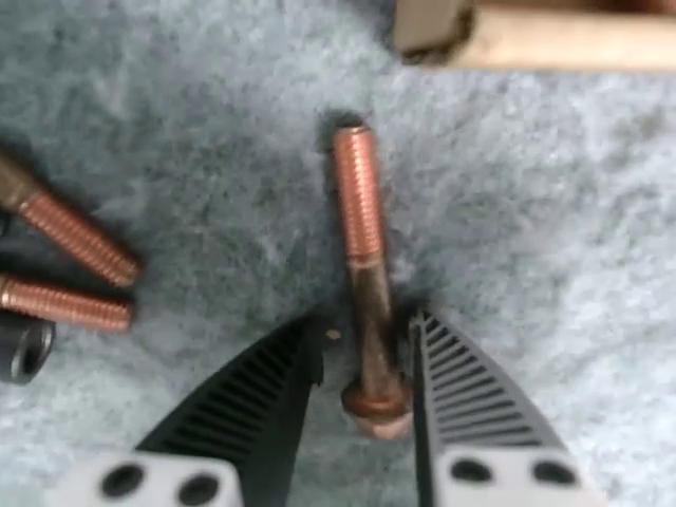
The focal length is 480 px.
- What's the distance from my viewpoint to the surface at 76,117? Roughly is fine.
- 0.10 m
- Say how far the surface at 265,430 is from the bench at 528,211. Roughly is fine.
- 0.07 m
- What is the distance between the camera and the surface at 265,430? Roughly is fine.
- 0.09 m
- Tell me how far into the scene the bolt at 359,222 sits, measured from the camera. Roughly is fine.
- 0.10 m
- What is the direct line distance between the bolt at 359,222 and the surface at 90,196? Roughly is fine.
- 0.06 m
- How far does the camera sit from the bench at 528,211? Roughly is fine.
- 0.10 m
